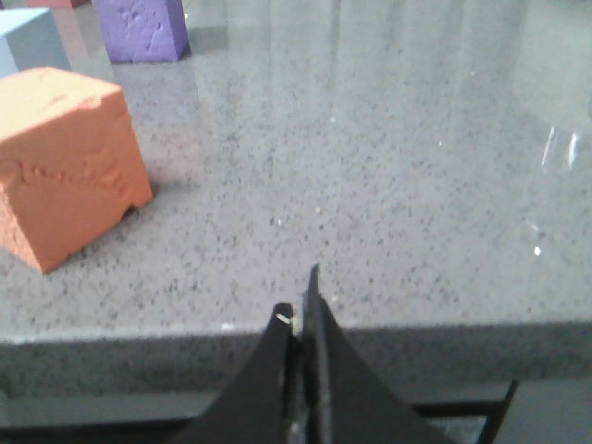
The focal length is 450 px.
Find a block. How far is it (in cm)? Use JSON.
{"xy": [72, 171], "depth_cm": 19.1}
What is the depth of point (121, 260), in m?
0.20
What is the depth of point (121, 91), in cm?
20.0
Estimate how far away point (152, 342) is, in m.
0.17
